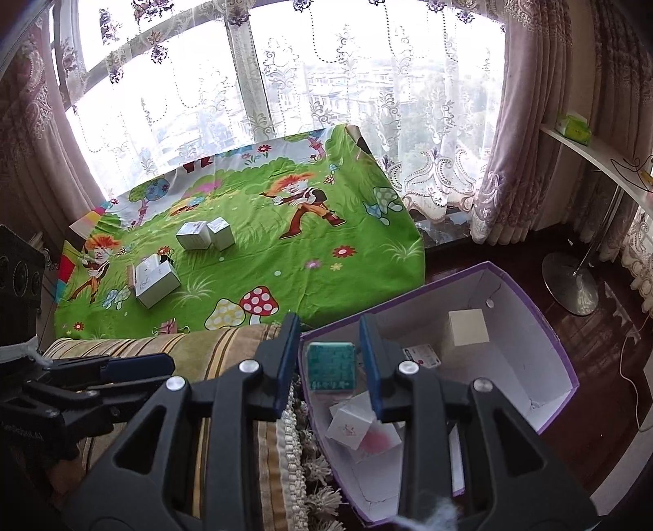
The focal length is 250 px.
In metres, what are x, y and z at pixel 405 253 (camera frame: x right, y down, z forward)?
(0.113, 0.000, 0.368)

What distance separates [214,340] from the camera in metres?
0.24

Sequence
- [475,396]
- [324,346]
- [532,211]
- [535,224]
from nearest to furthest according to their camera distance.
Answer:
[475,396] → [324,346] → [532,211] → [535,224]

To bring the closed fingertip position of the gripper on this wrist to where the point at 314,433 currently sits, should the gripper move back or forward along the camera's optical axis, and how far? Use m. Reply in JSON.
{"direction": "forward", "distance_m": 0.067}

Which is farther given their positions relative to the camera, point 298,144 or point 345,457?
point 298,144

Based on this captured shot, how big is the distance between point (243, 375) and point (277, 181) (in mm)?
596

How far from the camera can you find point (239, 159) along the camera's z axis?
709 mm

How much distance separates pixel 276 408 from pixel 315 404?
217 mm

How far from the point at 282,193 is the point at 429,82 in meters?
0.66

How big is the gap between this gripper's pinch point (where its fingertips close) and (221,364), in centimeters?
13.9

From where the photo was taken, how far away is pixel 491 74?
623mm

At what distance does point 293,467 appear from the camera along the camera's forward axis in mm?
132

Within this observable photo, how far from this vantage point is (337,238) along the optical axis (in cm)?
41.8

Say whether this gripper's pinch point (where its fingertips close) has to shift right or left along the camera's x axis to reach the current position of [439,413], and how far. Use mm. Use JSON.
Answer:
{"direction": "right", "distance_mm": 30}

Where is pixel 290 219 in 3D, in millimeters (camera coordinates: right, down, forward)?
(-77, -67, 476)

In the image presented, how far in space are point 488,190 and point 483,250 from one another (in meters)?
0.34

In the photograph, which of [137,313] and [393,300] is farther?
[137,313]

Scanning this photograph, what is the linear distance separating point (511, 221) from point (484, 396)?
3.858ft

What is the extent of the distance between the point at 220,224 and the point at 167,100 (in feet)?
1.82

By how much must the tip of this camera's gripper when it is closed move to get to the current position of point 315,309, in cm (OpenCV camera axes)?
(-2.1, 3.6, 19.2)

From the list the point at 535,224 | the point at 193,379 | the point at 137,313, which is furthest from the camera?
the point at 535,224

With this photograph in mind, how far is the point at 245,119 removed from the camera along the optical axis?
0.73 m

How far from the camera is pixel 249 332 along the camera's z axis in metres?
0.26

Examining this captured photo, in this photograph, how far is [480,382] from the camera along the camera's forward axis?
0.215ft

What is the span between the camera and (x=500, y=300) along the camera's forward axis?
31.9 centimetres

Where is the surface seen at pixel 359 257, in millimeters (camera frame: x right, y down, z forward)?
(44, 5, 377)

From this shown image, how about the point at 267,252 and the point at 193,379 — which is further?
the point at 267,252
